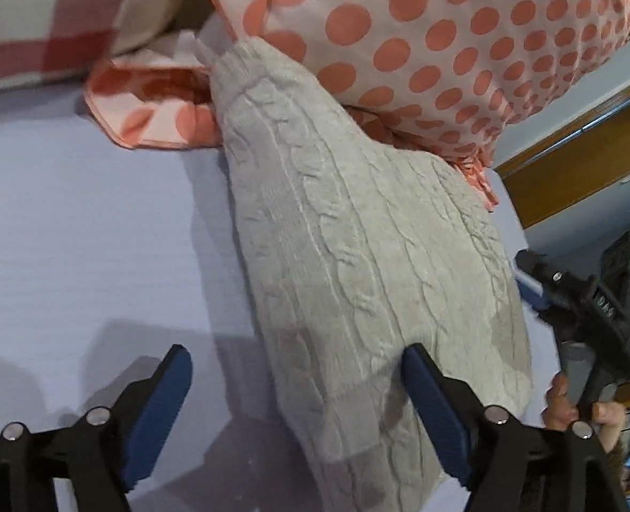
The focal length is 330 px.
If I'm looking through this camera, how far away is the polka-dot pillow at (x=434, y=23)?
Around 6.8 in
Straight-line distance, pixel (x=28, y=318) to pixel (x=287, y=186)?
Around 5.2 in
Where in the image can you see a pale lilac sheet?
(x=32, y=237)
